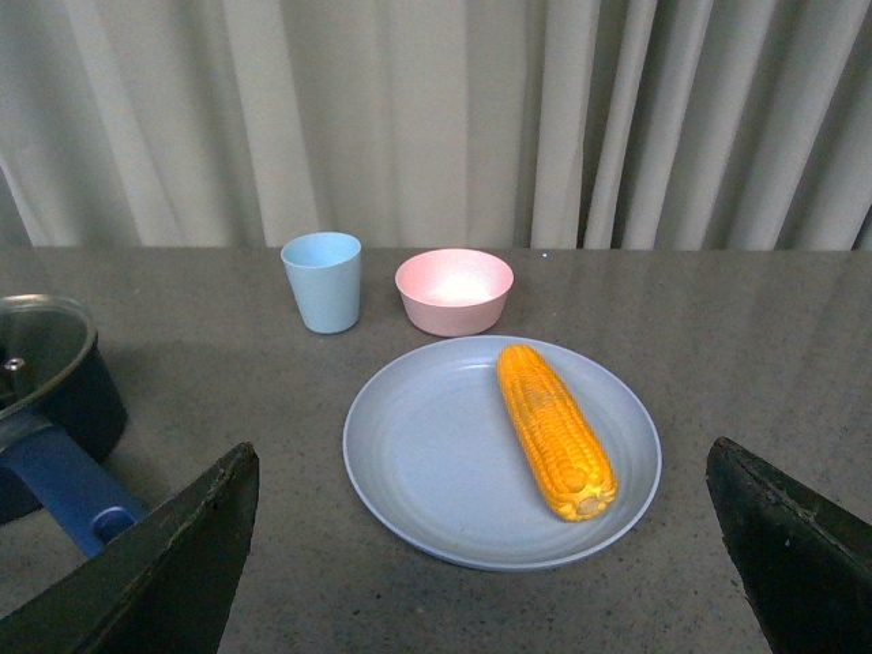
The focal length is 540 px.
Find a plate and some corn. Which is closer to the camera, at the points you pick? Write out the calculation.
Plate: pixel (438, 466), depth ~ 39.6 cm
Corn: pixel (570, 463), depth ~ 33.9 cm
Compare the depths: 33.9 < 39.6
Answer: corn
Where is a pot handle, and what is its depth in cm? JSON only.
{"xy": [91, 507], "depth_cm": 26.8}
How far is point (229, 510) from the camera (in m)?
0.09
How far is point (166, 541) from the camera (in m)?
0.07
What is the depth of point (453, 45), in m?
0.57
